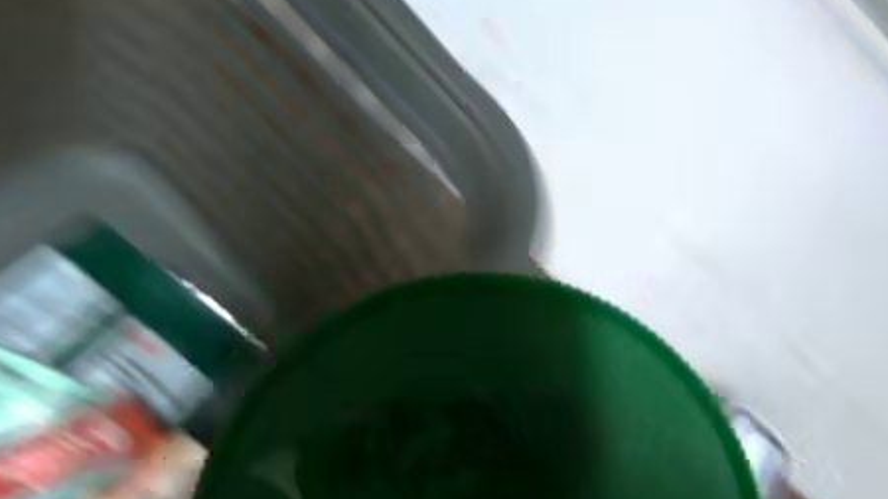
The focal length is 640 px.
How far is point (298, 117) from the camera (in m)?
0.370
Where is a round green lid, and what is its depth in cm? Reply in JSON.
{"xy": [476, 478], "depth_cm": 7.3}
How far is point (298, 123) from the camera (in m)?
0.372
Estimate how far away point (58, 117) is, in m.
0.426
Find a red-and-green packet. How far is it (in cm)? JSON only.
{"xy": [12, 456], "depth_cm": 34.6}
